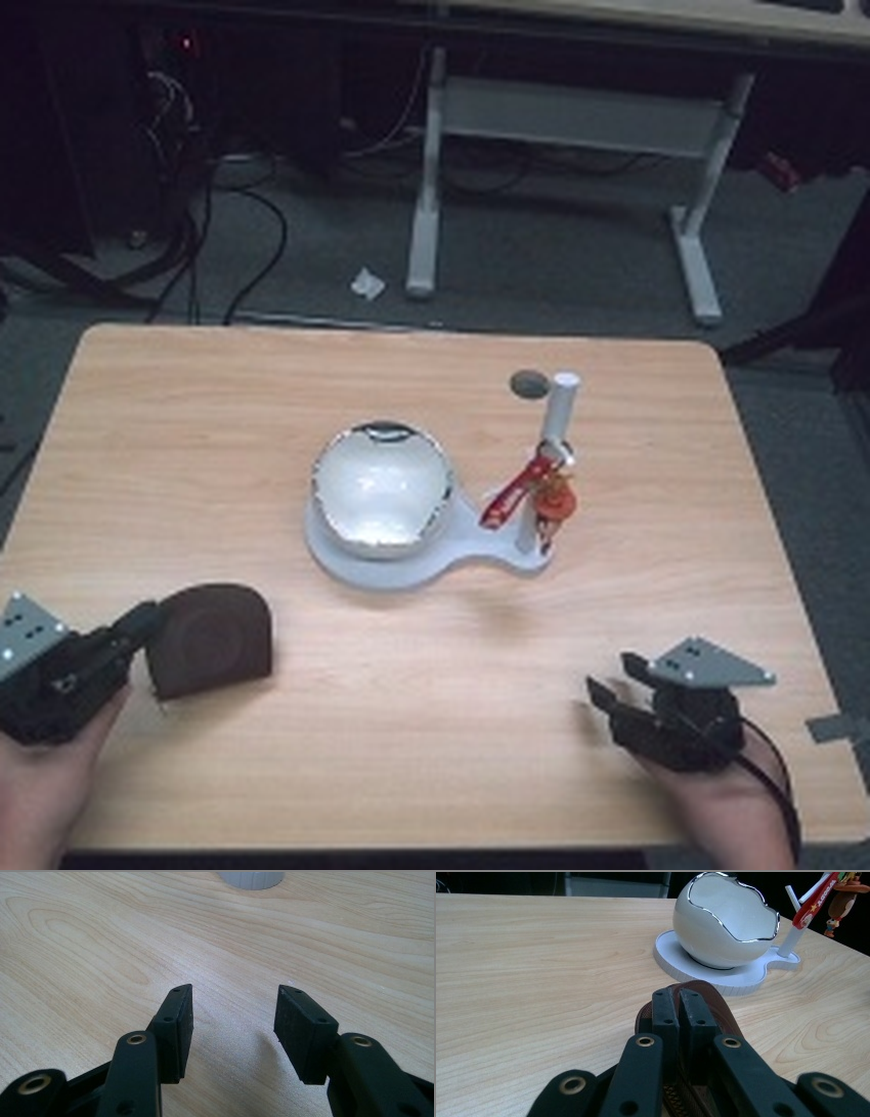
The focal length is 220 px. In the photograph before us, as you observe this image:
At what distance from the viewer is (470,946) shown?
265 mm

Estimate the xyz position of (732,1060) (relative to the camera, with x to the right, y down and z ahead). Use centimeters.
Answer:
(2.2, 1.9, 6.2)

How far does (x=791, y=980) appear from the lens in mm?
343

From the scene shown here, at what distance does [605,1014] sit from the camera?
0.22 meters

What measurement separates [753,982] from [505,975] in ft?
0.97

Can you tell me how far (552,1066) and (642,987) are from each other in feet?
0.43

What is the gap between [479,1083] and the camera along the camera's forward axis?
15.0 centimetres

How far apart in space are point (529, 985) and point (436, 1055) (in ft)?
0.31

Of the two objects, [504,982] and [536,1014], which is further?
[504,982]

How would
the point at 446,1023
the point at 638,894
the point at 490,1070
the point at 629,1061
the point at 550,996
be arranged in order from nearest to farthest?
the point at 629,1061
the point at 490,1070
the point at 446,1023
the point at 550,996
the point at 638,894

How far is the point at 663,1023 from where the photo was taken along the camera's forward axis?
0.08 meters

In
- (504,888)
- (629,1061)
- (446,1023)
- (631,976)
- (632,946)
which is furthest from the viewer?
(504,888)

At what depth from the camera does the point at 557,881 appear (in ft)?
5.18

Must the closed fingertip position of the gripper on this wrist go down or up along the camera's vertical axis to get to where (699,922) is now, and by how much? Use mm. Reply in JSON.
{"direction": "up", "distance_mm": 88}

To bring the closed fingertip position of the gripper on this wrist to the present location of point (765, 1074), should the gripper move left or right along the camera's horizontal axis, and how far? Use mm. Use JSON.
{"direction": "right", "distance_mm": 19}

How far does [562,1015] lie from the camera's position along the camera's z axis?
208 mm

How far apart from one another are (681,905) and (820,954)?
1.203ft

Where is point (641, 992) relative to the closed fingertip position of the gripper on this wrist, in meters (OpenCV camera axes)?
(-0.023, -0.010, 0.142)

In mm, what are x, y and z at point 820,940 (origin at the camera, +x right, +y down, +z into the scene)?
(399, -129, 526)

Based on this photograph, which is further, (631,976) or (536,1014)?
(631,976)

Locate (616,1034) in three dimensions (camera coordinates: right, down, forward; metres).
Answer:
(-0.033, 0.036, 0.203)

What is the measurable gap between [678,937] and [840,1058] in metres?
0.22

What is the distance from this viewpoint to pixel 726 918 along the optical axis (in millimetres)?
334

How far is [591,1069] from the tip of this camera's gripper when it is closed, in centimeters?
9.7

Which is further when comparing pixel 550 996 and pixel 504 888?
pixel 504 888

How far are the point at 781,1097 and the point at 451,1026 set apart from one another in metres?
0.23

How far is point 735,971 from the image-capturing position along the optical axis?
30.7 cm
